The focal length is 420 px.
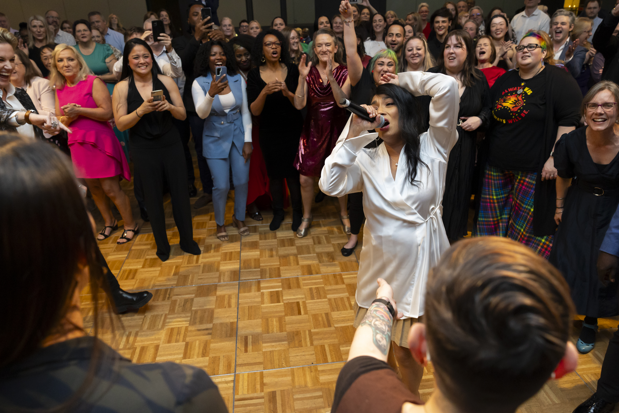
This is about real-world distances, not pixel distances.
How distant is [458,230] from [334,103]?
139 cm

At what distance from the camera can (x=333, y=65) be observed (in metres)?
3.36

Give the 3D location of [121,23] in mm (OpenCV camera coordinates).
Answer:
(-3794, -3700, 8466)

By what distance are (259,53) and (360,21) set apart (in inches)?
101

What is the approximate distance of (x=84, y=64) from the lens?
328cm

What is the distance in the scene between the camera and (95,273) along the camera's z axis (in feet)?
2.26

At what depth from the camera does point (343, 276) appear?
309 cm

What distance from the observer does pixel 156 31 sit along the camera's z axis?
375 cm

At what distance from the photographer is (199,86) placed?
3.40 metres

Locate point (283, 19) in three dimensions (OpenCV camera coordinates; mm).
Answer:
(-402, -2902, 6436)

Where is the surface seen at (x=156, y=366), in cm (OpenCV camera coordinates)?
(-24, 25, 68)

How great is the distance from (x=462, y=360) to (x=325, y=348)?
1892 mm

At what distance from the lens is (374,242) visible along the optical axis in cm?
176

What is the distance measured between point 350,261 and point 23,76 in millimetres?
3007

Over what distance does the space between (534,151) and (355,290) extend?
58.1 inches

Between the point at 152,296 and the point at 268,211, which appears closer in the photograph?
the point at 152,296

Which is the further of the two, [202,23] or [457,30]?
[202,23]

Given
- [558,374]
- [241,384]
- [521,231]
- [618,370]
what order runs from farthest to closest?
[521,231] → [241,384] → [618,370] → [558,374]

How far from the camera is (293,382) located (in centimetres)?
219

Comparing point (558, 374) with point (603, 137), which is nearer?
point (558, 374)

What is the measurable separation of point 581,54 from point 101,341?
447 centimetres

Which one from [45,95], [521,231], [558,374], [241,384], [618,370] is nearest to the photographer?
[558,374]

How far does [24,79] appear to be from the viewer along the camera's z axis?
3.49 meters
